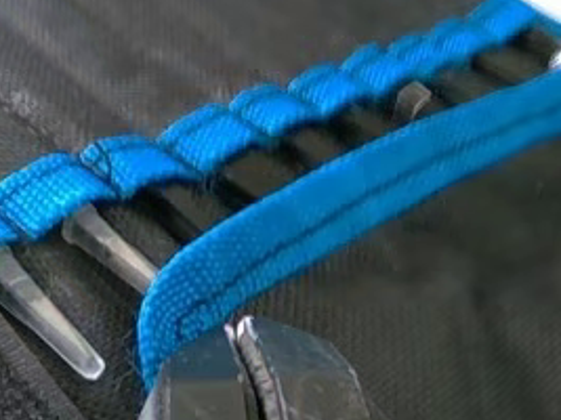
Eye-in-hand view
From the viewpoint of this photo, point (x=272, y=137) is 14.7 cm away.
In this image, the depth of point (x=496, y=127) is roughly 17.5 cm.
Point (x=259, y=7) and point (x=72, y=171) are 8.2 cm apart.
